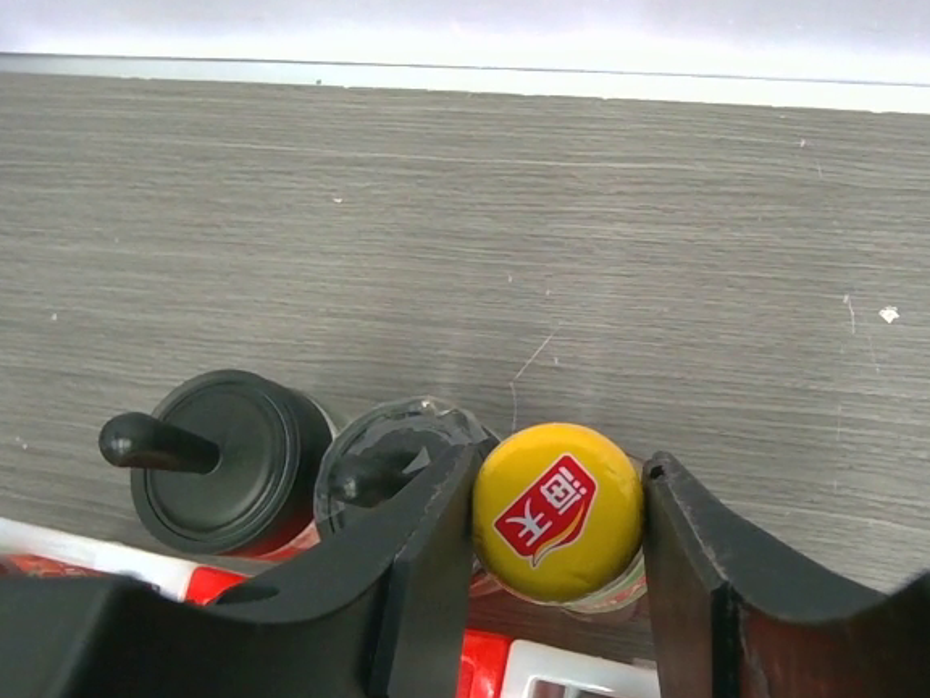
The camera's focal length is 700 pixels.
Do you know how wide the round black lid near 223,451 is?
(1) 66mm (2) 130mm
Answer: 1
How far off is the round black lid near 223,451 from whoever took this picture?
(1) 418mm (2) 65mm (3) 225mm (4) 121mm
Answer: 3
